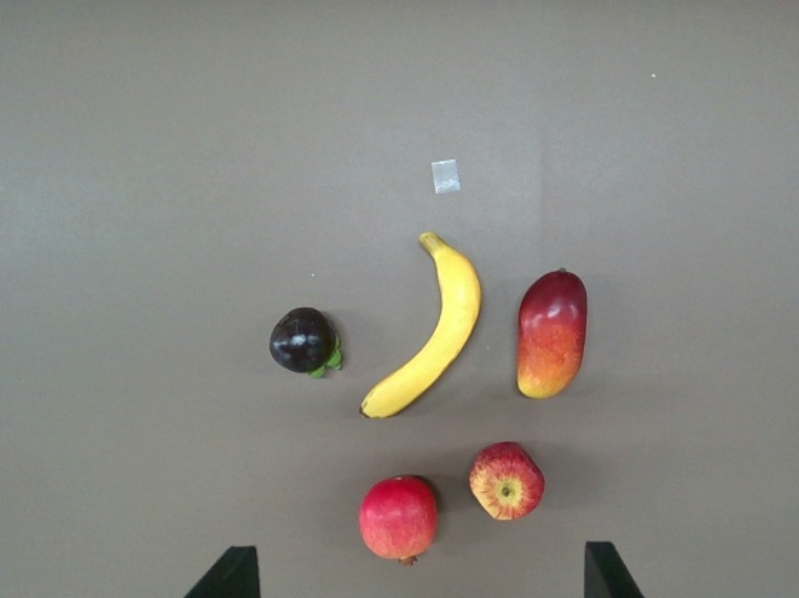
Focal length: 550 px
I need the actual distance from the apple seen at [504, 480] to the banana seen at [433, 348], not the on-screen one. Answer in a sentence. The Euclidean distance from the apple to the banana measures 14.0 centimetres.
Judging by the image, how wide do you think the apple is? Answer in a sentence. The physical width of the apple comes out to 6.4 centimetres.
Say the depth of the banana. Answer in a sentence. Along the camera's viewing axis, the banana is 52.3 centimetres out.
